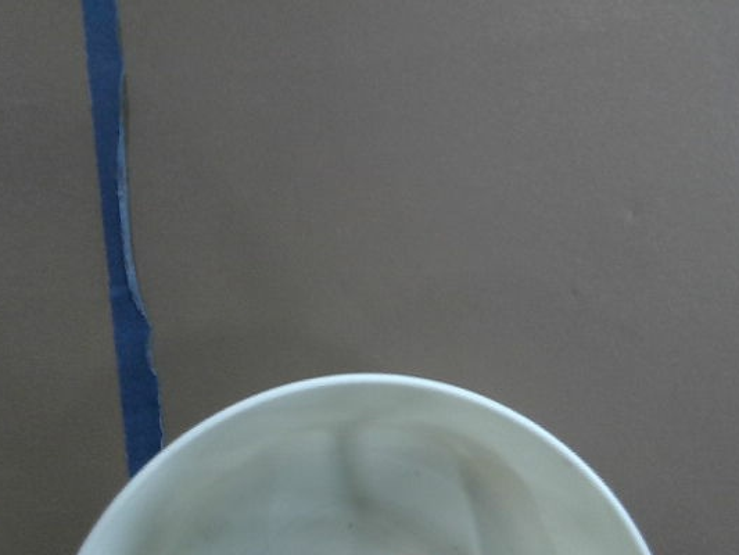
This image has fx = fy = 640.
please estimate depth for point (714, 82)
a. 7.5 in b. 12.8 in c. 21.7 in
a
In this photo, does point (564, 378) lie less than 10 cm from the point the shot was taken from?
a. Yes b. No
b
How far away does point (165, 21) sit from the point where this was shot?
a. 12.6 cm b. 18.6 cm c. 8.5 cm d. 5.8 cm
b
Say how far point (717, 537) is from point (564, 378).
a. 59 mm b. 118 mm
a
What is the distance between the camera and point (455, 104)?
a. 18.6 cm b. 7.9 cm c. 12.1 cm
a
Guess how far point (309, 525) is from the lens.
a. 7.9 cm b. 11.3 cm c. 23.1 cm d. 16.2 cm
d
